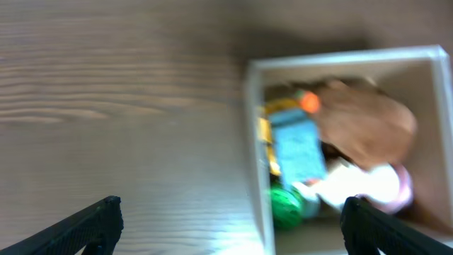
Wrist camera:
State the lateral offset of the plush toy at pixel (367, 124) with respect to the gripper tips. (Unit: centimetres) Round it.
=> right 14 centimetres
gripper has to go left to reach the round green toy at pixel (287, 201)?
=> no
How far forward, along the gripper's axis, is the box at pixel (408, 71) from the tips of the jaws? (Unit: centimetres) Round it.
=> 18 centimetres
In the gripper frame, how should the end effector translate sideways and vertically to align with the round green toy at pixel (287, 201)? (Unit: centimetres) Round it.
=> right 7 centimetres; down 13 centimetres
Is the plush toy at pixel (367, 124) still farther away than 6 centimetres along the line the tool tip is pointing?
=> yes
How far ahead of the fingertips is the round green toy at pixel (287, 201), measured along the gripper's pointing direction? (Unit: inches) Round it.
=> 5 inches
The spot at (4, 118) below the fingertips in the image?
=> no
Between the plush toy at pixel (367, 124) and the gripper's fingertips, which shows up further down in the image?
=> the gripper's fingertips
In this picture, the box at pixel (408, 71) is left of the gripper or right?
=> right
